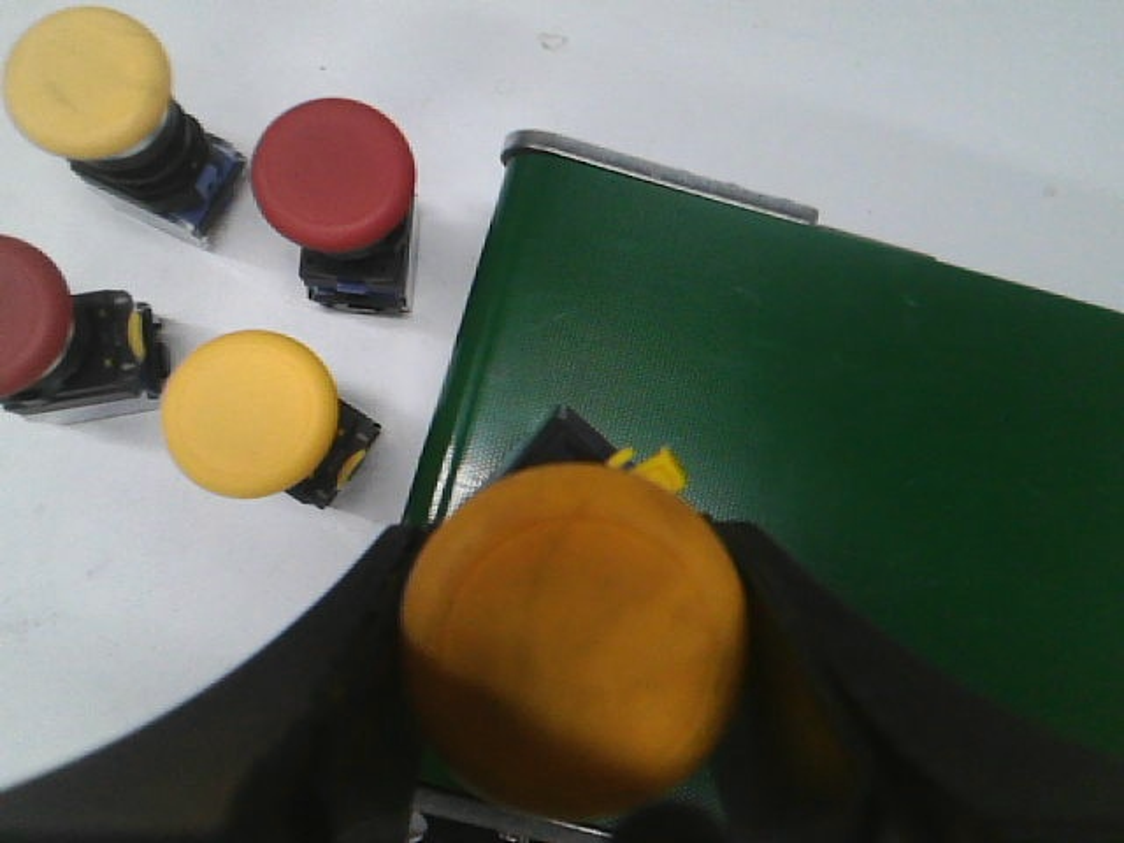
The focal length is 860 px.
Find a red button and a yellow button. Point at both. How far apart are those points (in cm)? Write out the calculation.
Red button: at (334, 174), depth ≈ 20.4 cm
Yellow button: at (252, 404), depth ≈ 19.3 cm
Offset across the image ≈ 5.6 cm
Depth offset = 20.4 − 19.3 = 1.1 cm
Total distance = √(offset across the image² + depth offset²) = √(5.6² + 1.1²) = 5.7 cm
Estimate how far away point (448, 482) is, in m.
0.200
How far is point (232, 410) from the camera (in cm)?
19.3
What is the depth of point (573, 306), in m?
0.210
